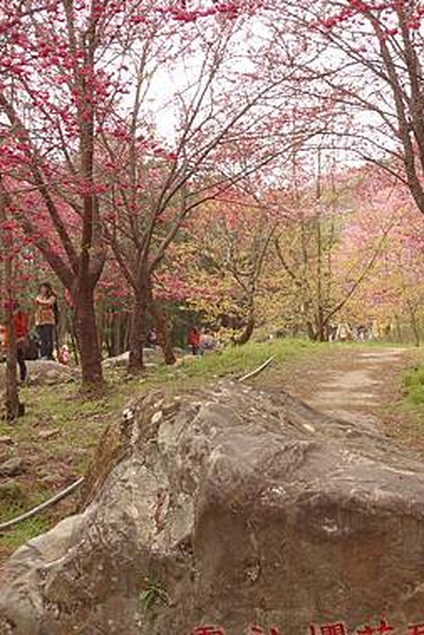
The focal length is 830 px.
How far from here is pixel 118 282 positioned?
2209 cm

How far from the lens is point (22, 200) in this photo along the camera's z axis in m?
11.5

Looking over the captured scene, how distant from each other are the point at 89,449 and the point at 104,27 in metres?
5.72

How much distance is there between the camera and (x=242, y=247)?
76.8 ft

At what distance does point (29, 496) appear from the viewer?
7173 millimetres

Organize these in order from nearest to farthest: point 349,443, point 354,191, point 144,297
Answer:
point 349,443 < point 144,297 < point 354,191

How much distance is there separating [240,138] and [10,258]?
560 cm

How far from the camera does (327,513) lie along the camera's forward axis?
3.12m

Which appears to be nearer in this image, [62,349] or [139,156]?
[139,156]

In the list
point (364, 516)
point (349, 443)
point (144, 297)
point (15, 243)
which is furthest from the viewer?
point (144, 297)

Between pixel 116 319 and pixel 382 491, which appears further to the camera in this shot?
pixel 116 319

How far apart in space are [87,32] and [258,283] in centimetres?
1357

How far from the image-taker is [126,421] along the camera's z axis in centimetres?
413

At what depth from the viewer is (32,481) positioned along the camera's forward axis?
776 cm

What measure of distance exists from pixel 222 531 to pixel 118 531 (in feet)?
1.44

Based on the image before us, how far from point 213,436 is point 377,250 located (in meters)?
21.1

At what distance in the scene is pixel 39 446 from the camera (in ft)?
31.0

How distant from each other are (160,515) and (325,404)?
7524 mm

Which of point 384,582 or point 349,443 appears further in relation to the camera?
point 349,443

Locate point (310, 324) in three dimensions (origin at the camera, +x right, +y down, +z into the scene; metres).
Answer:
(2.98, 0.20, 24.94)

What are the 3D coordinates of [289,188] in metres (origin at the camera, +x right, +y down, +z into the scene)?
(1.98, -3.32, 21.16)

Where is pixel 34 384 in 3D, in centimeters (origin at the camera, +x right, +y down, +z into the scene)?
(-352, 132, 1669)

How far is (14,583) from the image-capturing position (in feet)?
11.2
